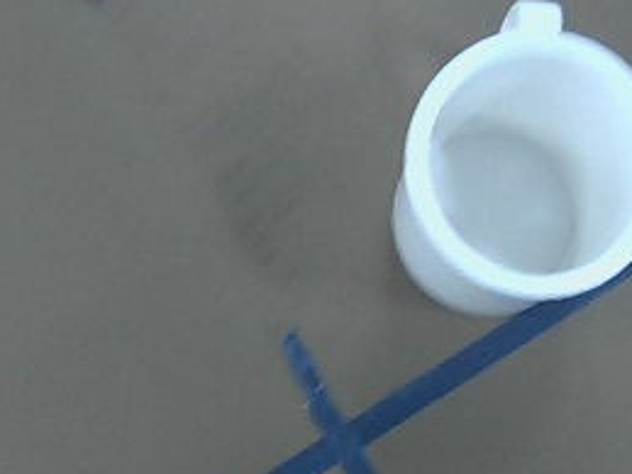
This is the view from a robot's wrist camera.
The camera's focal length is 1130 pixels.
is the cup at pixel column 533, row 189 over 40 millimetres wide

yes

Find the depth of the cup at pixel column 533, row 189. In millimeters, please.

roughly 383 millimetres

